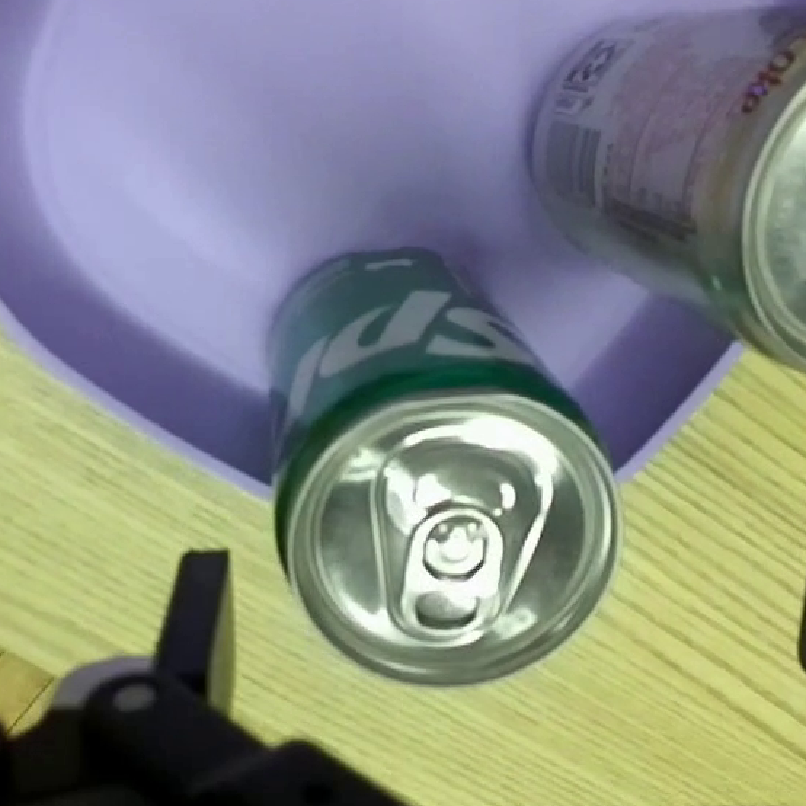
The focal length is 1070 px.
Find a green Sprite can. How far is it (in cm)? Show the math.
Position in the image: (448, 520)
Edge pixels: (274, 471), (607, 461)
Apparent size = sqrt((607 - 274)**2 + (471 - 461)**2) = 333 px
True size ~ 5.1 cm
Depth = focal length * true size / apparent size = 1070 * 5.1 / 333 = 16.4 cm
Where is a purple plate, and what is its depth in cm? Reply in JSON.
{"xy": [216, 117], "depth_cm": 24.1}
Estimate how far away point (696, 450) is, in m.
0.279
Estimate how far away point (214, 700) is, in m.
0.129
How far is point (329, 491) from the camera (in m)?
0.162
